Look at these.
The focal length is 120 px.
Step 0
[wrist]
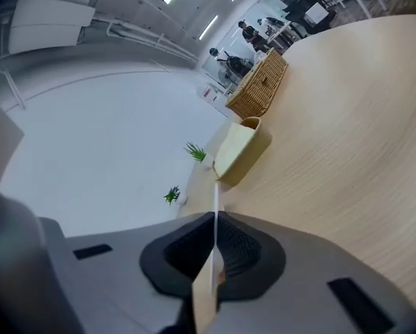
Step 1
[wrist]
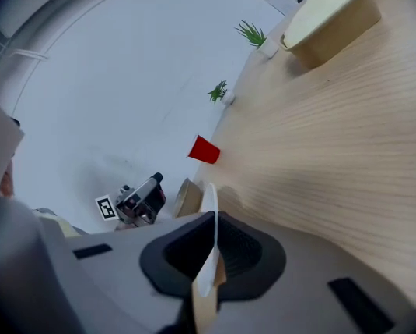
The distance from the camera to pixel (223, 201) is 20.7 centimetres.
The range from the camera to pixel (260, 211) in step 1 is 12.2 centimetres.
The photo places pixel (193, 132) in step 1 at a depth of 51.9 centimetres.
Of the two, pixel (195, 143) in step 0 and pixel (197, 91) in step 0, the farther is pixel (197, 91) in step 0.
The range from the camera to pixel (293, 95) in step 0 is 20.9 centimetres.
